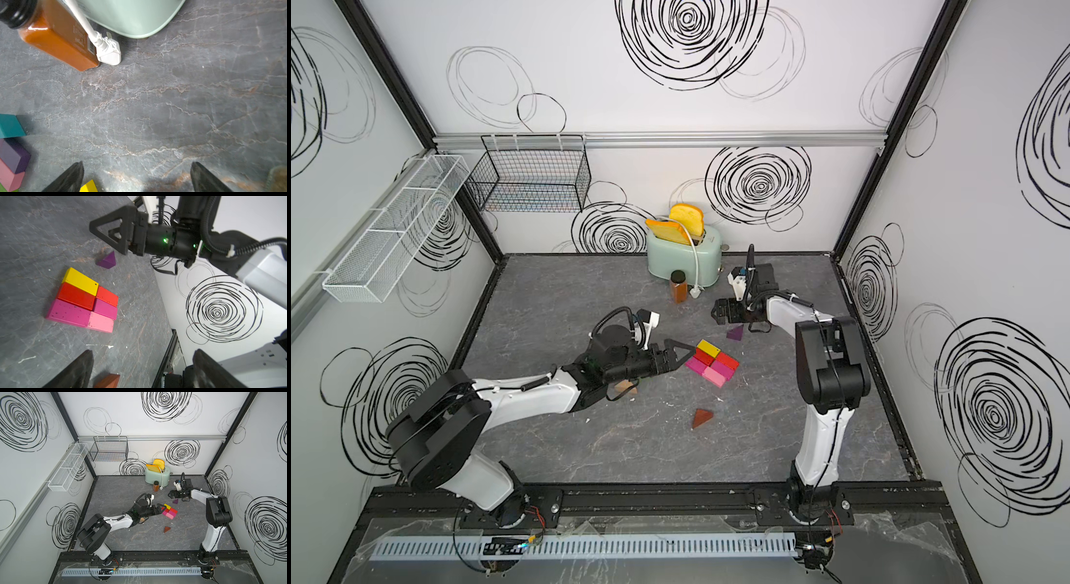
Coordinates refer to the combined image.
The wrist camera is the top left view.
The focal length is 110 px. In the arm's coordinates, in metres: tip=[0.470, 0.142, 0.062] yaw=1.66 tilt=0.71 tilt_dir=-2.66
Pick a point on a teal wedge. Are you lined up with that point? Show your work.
Teal wedge: pixel (6, 125)
Spot straight below the gripper: (150, 153)
Gap right in the image ≈ -0.259 m
Gap up in the image ≈ 0.029 m
Image right, in the arm's axes = (cos(yaw), sin(yaw)) = (cos(1.66), sin(1.66)) = (-0.089, 0.996)
Image up, in the arm's axes = (-sin(yaw), cos(yaw)) = (-0.996, -0.089)
Move = gap right * image right + gap up * image up = -0.259 * (-0.089, 0.996) + 0.029 * (-0.996, -0.089) = (-0.006, -0.261) m
Goal = tip + move = (0.470, 0.142) + (-0.006, -0.261) = (0.464, -0.119) m
Length of the move = sqrt((-0.006)^2 + (-0.261)^2) = 0.261 m
Lined up (within 0.02 m)? 0.261 >= 0.02, so no
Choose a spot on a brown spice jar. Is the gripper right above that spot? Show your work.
Brown spice jar: pixel (52, 34)
Spot straight below the gripper: (150, 153)
Gap right in the image ≈ -0.081 m
Gap up in the image ≈ 0.115 m
Image right, in the arm's axes = (cos(yaw), sin(yaw)) = (cos(1.66), sin(1.66)) = (-0.089, 0.996)
Image up, in the arm's axes = (-sin(yaw), cos(yaw)) = (-0.996, -0.089)
Move = gap right * image right + gap up * image up = -0.081 * (-0.089, 0.996) + 0.115 * (-0.996, -0.089) = (-0.107, -0.091) m
Goal = tip + move = (0.470, 0.142) + (-0.107, -0.091) = (0.363, 0.051) m
Length of the move = sqrt((-0.107)^2 + (-0.091)^2) = 0.140 m
Lined up (within 0.02 m)? 0.140 >= 0.02, so no
